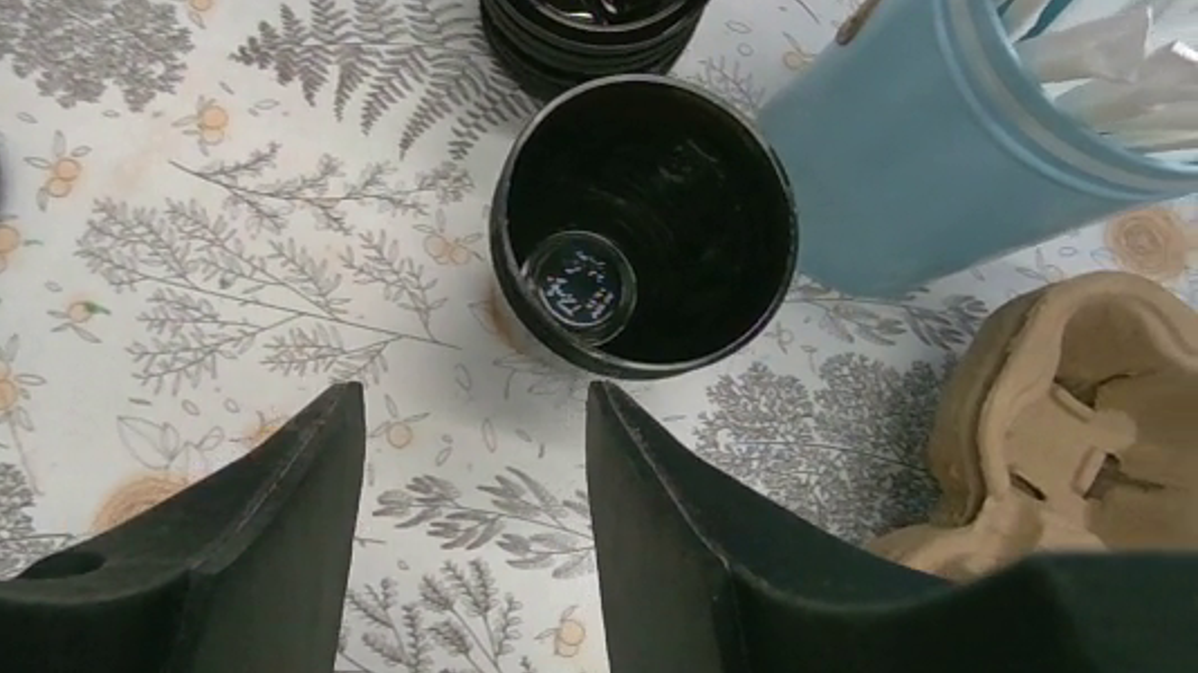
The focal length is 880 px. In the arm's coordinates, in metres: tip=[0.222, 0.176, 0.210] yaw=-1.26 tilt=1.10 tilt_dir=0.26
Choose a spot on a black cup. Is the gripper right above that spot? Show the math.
Black cup: at (642, 214)
Where the gripper would land: (429, 458)
Offset right in the picture: about 0.074 m
Offset up in the picture: about 0.087 m
Picture right, in the arm's axes = (cos(yaw), sin(yaw)) = (cos(-1.26), sin(-1.26)) = (0.306, -0.952)
Picture up, in the arm's axes = (-sin(yaw), cos(yaw)) = (0.952, 0.306)
Move = offset right * picture right + offset up * picture up = 0.074 * (0.306, -0.952) + 0.087 * (0.952, 0.306) = (0.105, -0.044) m
Target = tip + move = (0.222, 0.176) + (0.105, -0.044) = (0.327, 0.132) m
Length of the move = sqrt(0.105^2 + (-0.044)^2) = 0.114 m
Lined up (within 0.02 m)? 0.114 >= 0.02, so no
